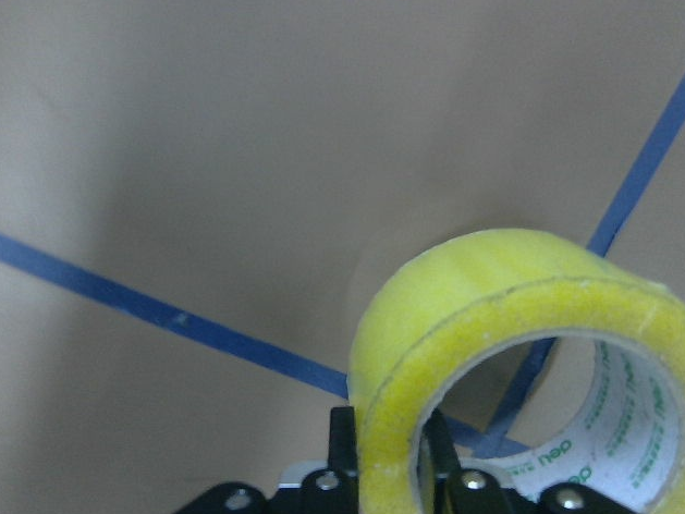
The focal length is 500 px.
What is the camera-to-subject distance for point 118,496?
21.2cm

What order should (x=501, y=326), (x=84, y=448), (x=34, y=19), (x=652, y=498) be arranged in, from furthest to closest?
(x=84, y=448) > (x=34, y=19) > (x=652, y=498) > (x=501, y=326)

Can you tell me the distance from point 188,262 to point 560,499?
14.5 centimetres

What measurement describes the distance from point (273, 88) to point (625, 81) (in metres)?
0.13

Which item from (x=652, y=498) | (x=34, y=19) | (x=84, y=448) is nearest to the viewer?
(x=652, y=498)

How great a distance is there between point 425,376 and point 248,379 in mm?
101

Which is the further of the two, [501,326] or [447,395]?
[447,395]

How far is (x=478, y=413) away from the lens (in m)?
0.21

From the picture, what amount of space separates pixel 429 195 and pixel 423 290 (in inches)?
2.22

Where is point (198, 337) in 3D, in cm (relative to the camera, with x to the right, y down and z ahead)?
(-5.6, 3.1, 19.9)

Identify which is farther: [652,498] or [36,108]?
[36,108]

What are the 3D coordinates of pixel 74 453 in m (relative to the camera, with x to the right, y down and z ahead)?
(-0.110, 0.081, 0.206)

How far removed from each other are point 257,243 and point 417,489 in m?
0.10

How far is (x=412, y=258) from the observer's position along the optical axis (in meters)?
0.20

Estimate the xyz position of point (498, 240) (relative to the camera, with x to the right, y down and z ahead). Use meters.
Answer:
(0.052, -0.006, 0.168)

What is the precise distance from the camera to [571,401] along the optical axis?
0.22 m

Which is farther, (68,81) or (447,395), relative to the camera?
(447,395)

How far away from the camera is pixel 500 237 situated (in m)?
0.17

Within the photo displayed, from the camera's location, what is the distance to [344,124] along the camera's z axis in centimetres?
18.6

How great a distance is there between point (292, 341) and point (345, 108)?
0.09 metres

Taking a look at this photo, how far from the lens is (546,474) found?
0.611ft

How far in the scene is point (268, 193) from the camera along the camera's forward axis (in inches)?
7.45

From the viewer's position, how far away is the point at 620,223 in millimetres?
203
